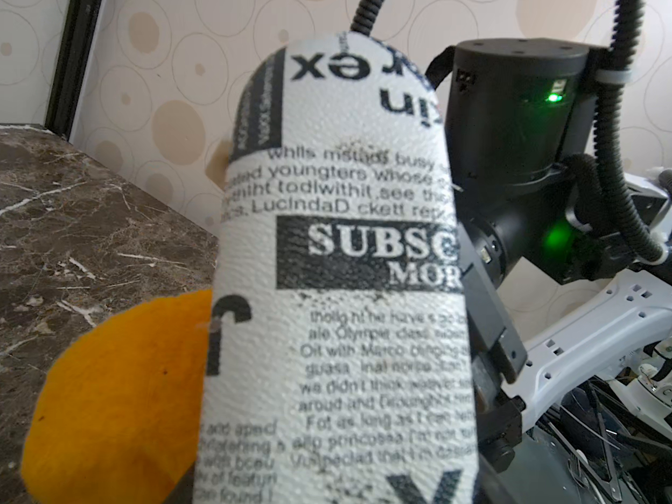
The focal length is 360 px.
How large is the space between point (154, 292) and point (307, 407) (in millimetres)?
434

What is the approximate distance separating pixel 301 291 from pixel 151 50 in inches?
28.72

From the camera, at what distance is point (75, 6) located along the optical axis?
24.15 inches

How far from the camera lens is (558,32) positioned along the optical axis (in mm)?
535

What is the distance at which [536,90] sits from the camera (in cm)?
15.2

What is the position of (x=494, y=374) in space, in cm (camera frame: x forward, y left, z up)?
(13.9, -6.1, -4.5)

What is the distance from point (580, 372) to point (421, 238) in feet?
1.227

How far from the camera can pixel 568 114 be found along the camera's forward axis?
162mm

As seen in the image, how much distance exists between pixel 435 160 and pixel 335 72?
1.20 inches

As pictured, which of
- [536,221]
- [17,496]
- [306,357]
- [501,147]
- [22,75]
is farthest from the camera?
[22,75]

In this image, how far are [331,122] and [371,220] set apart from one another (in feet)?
0.076

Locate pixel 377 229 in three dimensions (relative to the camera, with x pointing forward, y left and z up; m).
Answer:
(0.077, -0.009, 0.004)

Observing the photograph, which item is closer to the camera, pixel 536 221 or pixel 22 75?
pixel 536 221

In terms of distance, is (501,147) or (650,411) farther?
(650,411)

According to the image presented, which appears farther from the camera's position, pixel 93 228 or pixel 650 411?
pixel 650 411

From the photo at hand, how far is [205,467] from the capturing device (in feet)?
0.221

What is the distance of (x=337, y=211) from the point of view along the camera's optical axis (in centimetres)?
7.8

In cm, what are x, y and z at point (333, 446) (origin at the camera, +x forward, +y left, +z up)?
(6.5, 0.0, -3.3)

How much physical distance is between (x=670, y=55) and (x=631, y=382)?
3.094 feet

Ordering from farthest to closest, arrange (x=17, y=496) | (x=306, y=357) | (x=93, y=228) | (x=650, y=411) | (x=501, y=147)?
(x=650, y=411) > (x=93, y=228) > (x=17, y=496) > (x=501, y=147) > (x=306, y=357)

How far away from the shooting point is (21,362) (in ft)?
0.968

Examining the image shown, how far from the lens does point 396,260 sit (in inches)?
2.97

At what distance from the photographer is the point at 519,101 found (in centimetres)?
15.6
